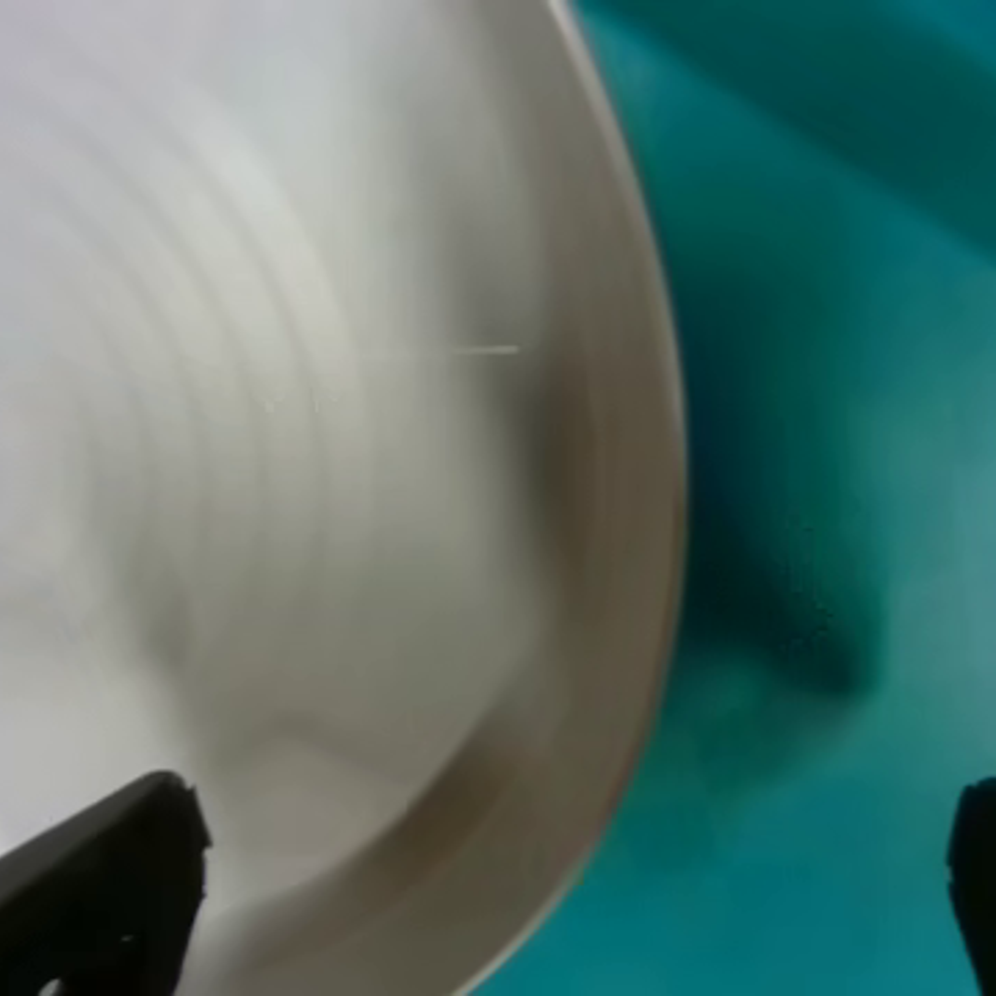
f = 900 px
Input: If someone accidentally deleted half the image and the part of the grey round plate at [114, 361] survived, which half went, right or left?
Output: right
Input: Which side of the grey round plate at [114, 361] do I nudge, left or right, so it ends up farther from the middle of the image?
Output: right
